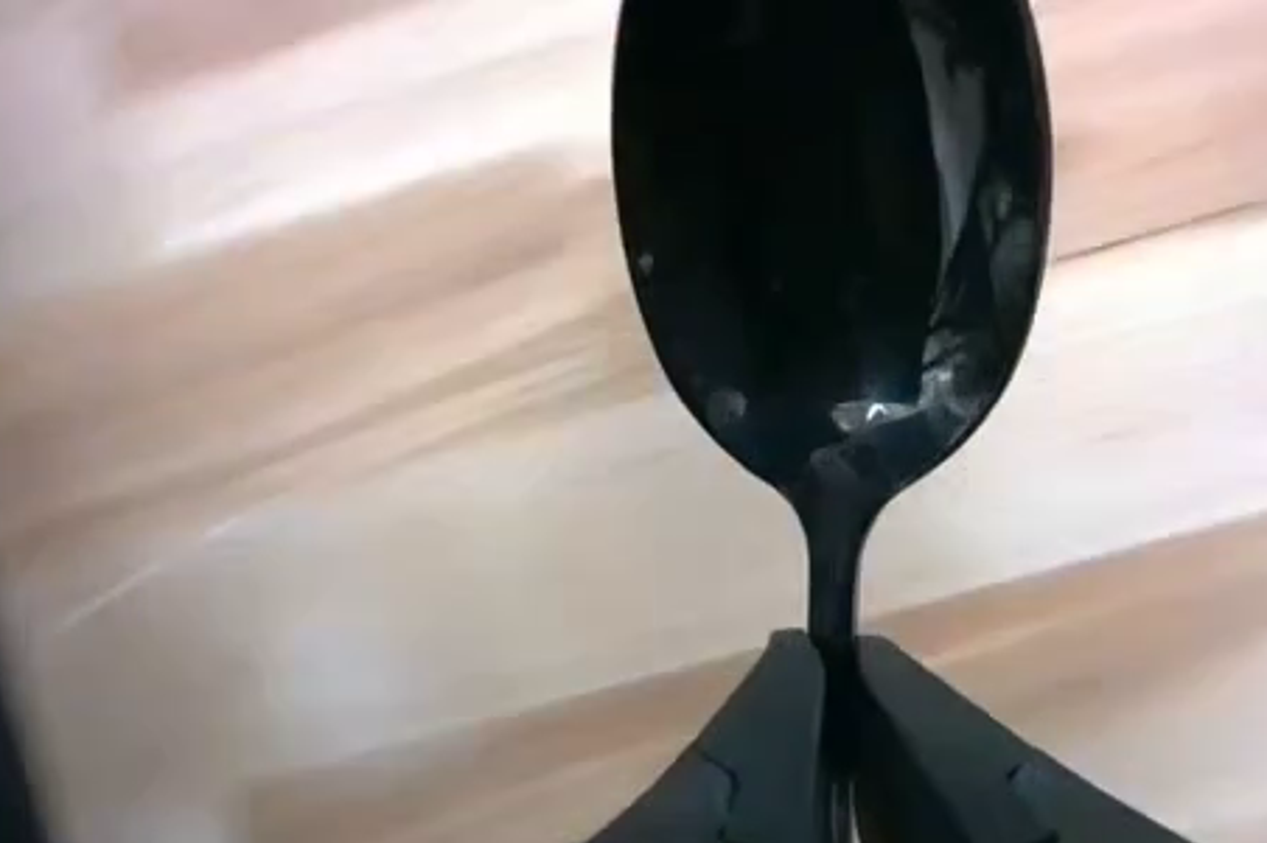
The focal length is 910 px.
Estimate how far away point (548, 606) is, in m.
0.149
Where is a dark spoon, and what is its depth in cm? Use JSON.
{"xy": [833, 121], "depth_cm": 8.8}
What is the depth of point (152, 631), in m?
0.151
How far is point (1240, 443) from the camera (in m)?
0.144
